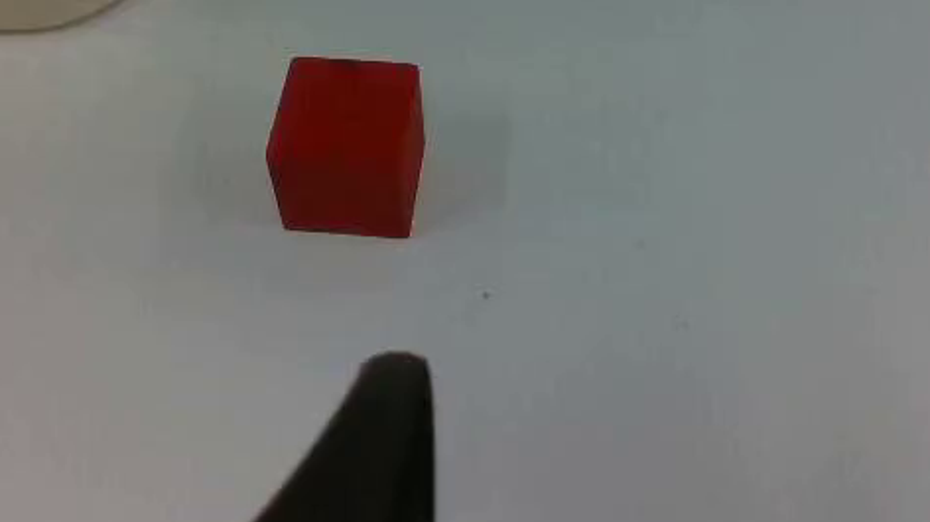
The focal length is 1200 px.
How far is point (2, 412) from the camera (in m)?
0.42
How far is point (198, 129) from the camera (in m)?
0.50
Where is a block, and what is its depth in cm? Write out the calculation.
Location: (349, 129)
Edges: (338, 231), (353, 62)
Span in pixels = sqrt((353 - 338)**2 + (231 - 62)**2) = 170 px
Physical span ~ 6.6 cm
Depth = focal length * physical span / span in pixels = 1200 * 6.6 / 170 = 46.6 cm
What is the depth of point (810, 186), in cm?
47.6
